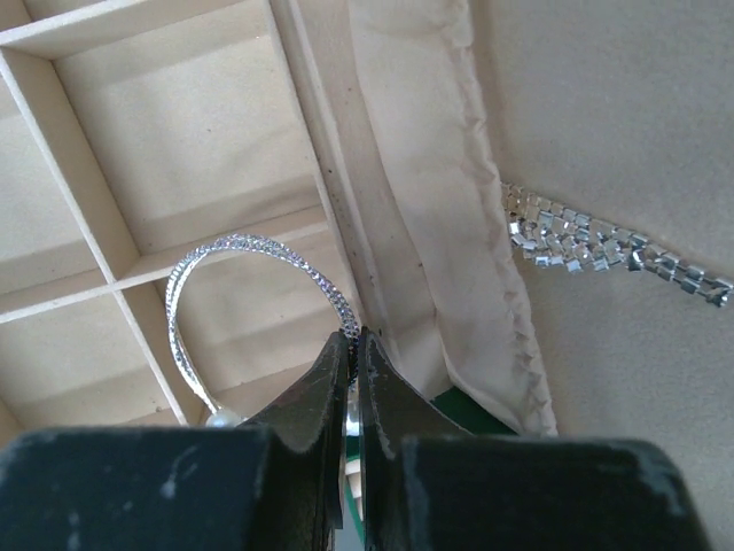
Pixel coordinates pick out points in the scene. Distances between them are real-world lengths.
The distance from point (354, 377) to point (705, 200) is 3 inches.
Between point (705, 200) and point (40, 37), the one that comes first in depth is point (705, 200).
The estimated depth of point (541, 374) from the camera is 5 inches.
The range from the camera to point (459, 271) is 5 inches.
